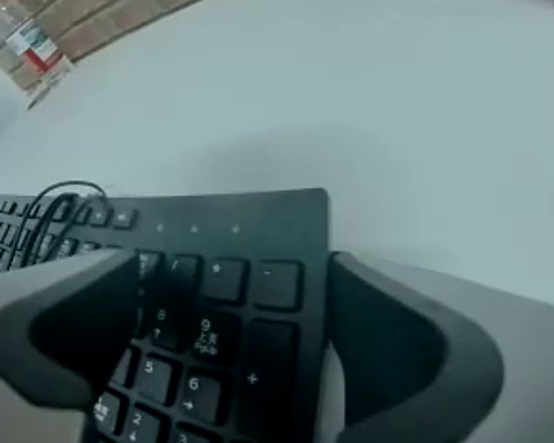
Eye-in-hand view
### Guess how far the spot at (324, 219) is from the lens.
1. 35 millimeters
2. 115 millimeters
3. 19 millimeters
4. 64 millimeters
2.

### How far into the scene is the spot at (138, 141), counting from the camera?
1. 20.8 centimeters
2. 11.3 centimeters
1.

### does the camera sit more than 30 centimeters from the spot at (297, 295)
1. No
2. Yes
1.

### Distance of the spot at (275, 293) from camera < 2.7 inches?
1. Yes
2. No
2.

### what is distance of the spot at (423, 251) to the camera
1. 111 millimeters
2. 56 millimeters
1.

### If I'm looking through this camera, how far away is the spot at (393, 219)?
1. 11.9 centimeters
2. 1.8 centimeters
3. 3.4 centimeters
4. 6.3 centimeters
1.

